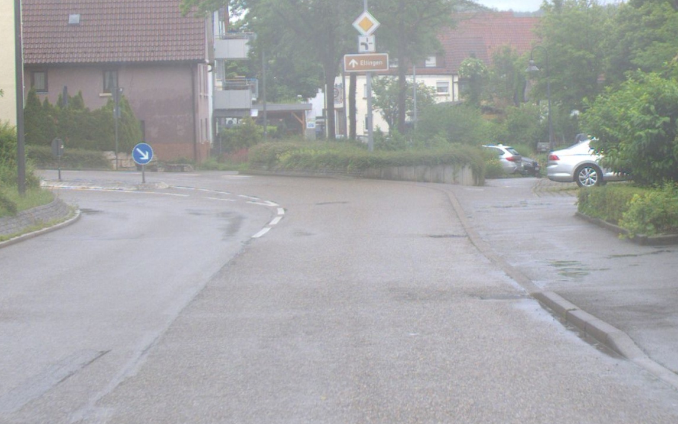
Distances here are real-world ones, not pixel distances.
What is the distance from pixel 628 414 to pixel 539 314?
5933 mm

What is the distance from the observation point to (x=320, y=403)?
11835 mm

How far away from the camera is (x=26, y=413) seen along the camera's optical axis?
1144 centimetres

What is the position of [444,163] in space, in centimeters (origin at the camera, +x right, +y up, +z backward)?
(308, 140, -5882)

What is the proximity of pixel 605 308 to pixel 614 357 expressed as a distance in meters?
2.83

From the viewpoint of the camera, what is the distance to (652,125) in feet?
95.9

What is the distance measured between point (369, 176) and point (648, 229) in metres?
32.9

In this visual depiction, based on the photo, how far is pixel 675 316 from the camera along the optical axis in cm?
1647

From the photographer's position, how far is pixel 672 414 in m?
11.2

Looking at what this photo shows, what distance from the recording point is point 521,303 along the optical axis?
18.9 meters

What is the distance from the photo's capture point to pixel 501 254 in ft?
84.6

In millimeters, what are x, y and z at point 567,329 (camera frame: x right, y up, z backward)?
(1827, -931, -16187)

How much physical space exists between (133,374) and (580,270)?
395 inches

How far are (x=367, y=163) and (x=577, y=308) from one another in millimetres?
42361

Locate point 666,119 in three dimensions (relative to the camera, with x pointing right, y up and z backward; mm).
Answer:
(4710, 1323, -28986)

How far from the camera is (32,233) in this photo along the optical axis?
3090 cm

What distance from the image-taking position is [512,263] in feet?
78.0
